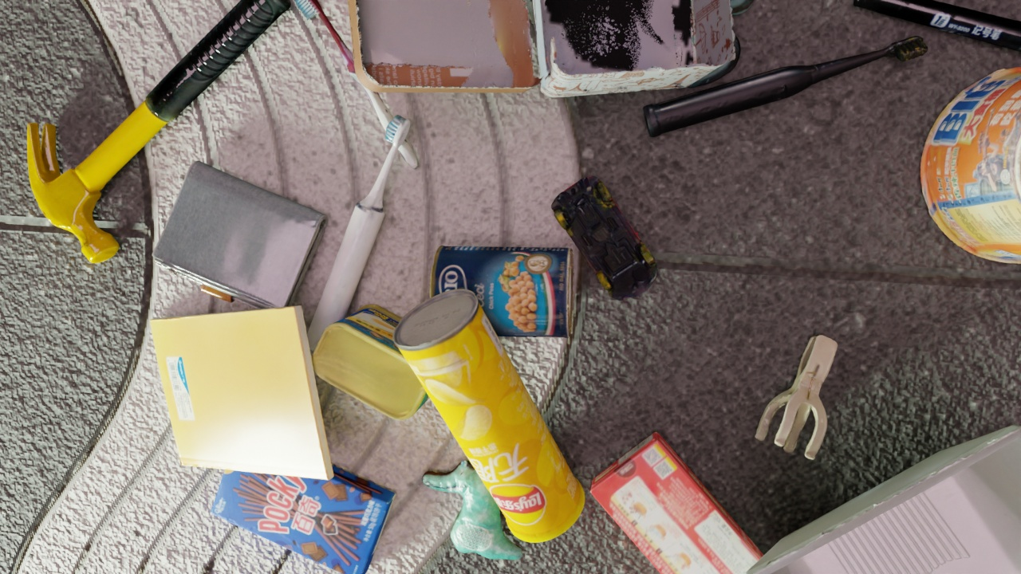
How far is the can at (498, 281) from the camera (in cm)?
60.0
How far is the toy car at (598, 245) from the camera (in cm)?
60.3
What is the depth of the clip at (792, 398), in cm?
58.2
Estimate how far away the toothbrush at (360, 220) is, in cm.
63.1
